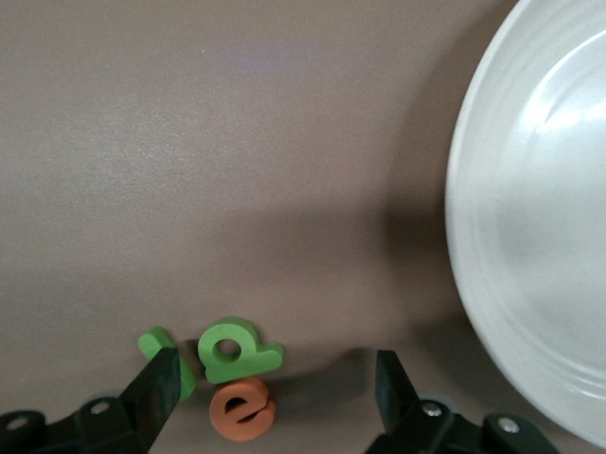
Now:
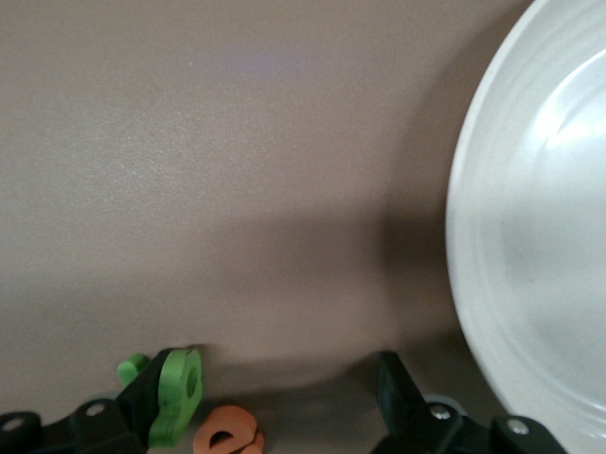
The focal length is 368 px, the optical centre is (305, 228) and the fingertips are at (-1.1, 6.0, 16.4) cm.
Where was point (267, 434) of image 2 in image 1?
[278, 402]
